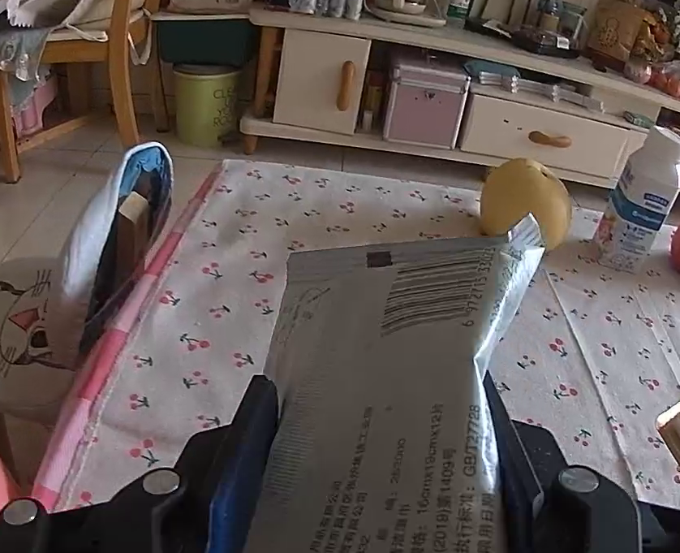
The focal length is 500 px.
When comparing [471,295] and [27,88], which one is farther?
[27,88]

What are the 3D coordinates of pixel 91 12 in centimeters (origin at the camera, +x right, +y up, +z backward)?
(-63.2, 64.7, -100.3)

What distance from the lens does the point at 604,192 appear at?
156.3cm

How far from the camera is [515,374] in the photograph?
0.30 metres

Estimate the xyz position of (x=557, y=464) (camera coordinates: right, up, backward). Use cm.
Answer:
(4.0, -3.5, -8.1)

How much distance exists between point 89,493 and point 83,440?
0.03 m

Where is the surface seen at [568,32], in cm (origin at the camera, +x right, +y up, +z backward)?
(75.4, 81.5, -139.1)

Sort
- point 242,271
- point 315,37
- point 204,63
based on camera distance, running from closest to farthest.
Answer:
point 242,271 < point 315,37 < point 204,63

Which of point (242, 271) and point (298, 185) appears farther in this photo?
point (298, 185)

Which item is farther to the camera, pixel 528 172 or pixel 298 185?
pixel 298 185

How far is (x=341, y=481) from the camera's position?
90 millimetres

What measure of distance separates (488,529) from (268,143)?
1508mm

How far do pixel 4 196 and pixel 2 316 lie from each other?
0.88m

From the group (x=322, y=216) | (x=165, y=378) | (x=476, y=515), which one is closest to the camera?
(x=476, y=515)

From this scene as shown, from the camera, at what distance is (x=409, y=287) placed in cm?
11.9

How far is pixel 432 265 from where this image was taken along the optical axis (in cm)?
12.2

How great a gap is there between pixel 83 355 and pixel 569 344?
0.38 m

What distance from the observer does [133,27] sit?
119.5 centimetres

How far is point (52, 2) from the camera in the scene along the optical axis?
36.75 inches

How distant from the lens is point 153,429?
0.24m

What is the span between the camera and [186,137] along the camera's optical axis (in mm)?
1488

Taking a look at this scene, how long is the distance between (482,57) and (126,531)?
145.5 centimetres

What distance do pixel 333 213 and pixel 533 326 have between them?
194mm
